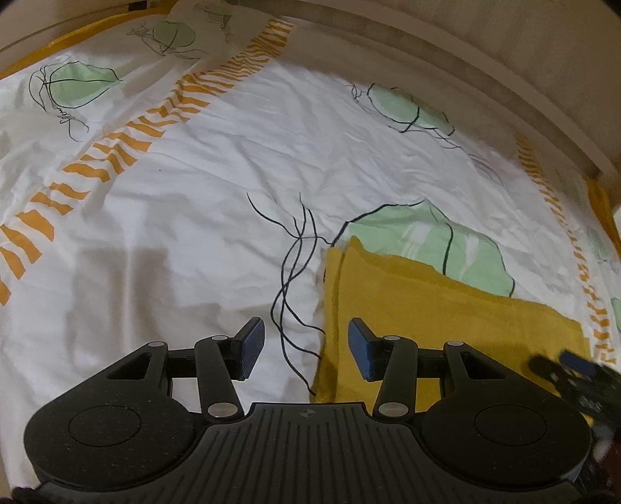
how far is it the bed sheet at (217, 202) to the surface at (302, 47)
1) 1458 mm
2) 964 mm
3) 2206 mm
4) 637 mm
Answer: 4)
Range to the bed sheet at (217, 202)?
1) 521 mm
2) 263 mm
Answer: 2)
How far back from the lens is the surface at (254, 237)?
1) 121 mm
2) 250 mm
3) 519 mm
4) 1074 mm
Answer: 2)
Looking at this photo, what's the depth of the surface at (367, 338)?
1) 111 mm
2) 70 mm
Answer: 1)
